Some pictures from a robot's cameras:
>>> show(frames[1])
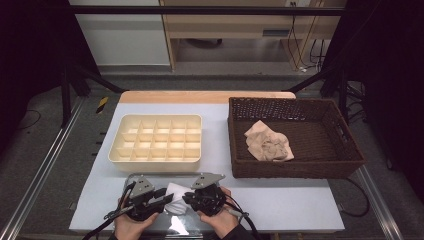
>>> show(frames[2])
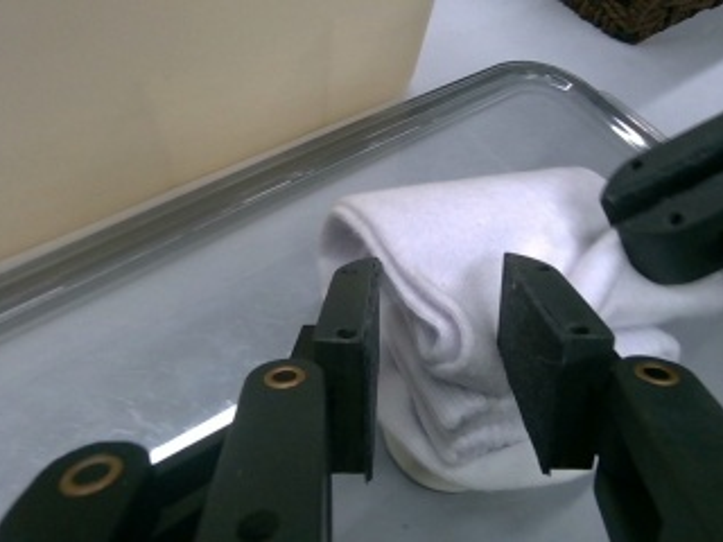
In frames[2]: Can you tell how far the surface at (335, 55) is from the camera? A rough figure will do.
6 inches
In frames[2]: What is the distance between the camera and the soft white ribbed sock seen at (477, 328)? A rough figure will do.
4 inches
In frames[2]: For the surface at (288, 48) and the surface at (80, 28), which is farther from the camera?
the surface at (288, 48)
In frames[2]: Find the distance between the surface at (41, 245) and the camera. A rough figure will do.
6 inches
